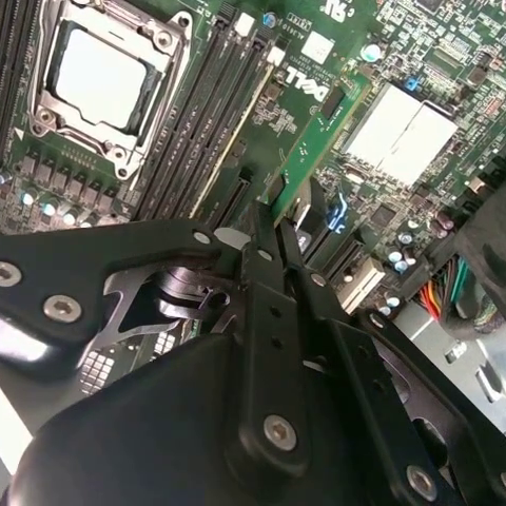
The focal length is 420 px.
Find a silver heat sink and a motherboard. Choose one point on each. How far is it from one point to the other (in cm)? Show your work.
Silver heat sink: at (396, 127), depth: about 22.2 cm
Motherboard: at (449, 53), depth: about 21.0 cm
Difference in the image plane: about 4.1 cm
Depth difference = 22.2 - 21.0 = 1.2 cm
Total distance = sqrt(difference in the image plane^2 + depth difference^2) = sqrt(4.1^2 + 1.2^2) = 4.3 cm
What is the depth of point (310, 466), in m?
0.069
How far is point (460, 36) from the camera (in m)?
0.206
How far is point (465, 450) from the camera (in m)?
0.089
